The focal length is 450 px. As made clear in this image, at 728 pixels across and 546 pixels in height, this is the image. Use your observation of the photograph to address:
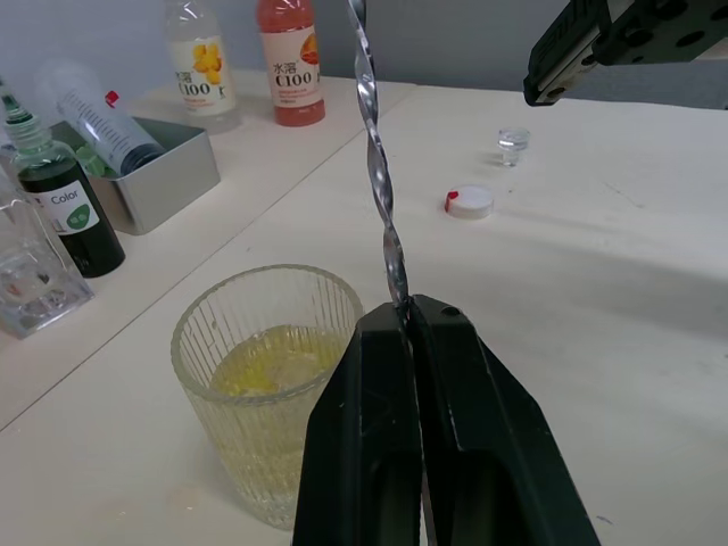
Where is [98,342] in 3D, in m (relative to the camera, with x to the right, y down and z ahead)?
(-0.175, 0.048, 0.294)

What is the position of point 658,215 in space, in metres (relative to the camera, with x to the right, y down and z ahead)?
(0.235, -0.044, 0.350)

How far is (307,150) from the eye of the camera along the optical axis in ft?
1.616

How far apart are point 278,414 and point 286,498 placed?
5.7 centimetres

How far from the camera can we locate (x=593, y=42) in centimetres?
13.3

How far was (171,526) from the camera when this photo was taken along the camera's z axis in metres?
0.198

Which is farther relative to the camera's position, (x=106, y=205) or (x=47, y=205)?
(x=106, y=205)

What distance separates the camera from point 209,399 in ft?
0.459

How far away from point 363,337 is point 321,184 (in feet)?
1.216

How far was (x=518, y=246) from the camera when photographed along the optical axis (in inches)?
13.14

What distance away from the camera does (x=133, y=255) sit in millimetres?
365

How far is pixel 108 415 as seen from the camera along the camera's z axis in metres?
0.248

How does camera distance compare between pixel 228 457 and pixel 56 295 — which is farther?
pixel 56 295

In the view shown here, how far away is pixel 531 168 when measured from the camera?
16.54 inches

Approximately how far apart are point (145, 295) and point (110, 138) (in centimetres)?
17.7

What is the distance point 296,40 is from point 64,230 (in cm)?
32.6

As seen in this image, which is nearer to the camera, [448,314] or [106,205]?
[448,314]

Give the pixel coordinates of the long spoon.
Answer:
(381, 193)
